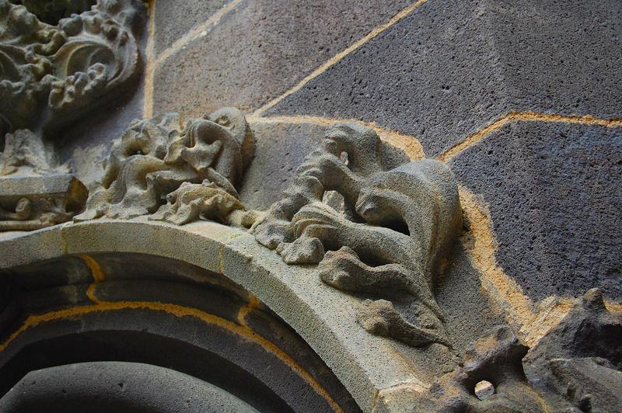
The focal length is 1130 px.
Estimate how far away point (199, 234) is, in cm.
166.4
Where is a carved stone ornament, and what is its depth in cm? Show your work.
Location: (370, 230)
Opposite edges: (311, 153), (449, 345)
Apparent size = √((449 − 311)² + (345 − 153)²) = 236 px
Physical size ≈ 32.0 cm
Depth = focal length × physical size ÷ apparent size = 1130 × 32.0 ÷ 236 = 153.2 cm
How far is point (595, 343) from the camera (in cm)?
132.0
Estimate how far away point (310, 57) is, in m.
1.914
